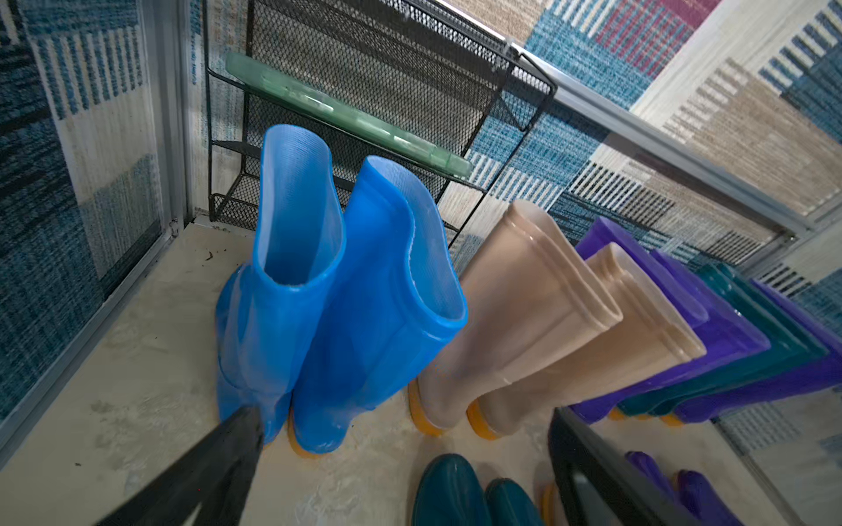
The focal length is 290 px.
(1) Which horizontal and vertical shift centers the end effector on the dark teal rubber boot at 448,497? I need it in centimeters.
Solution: 4.2 centimetres to the right / 25.0 centimetres down
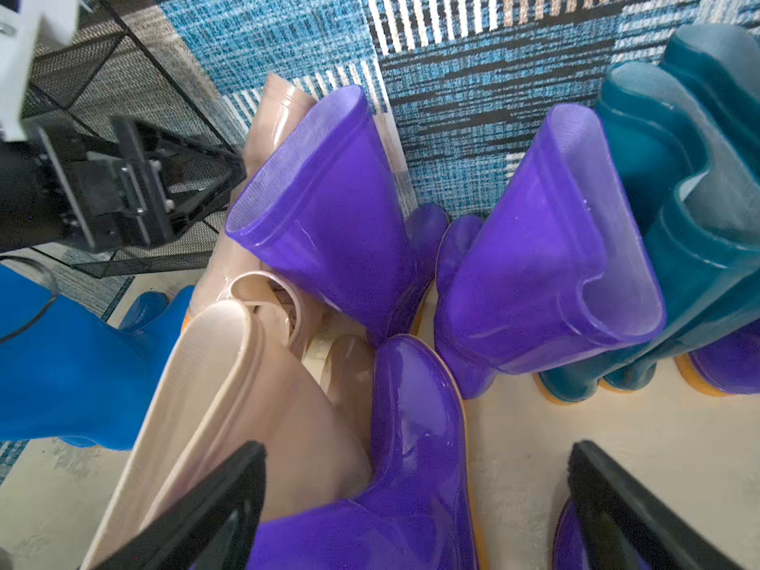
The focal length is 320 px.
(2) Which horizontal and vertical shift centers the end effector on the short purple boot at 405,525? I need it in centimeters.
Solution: 0.9 centimetres to the left / 14.8 centimetres down
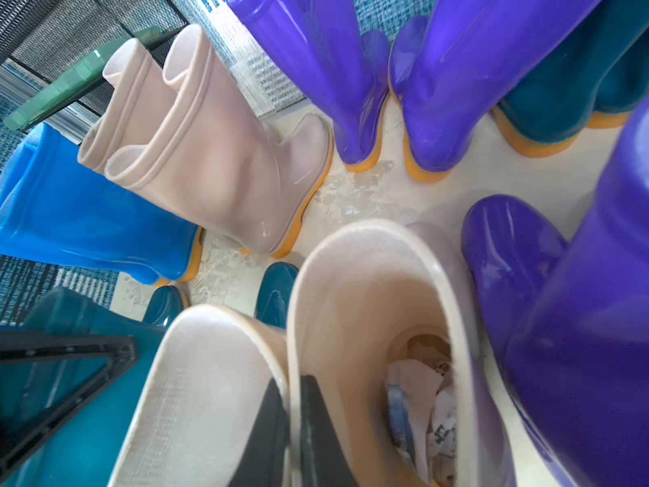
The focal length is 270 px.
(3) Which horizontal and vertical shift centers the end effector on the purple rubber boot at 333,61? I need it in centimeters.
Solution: 4.0 centimetres to the right / 11.6 centimetres up
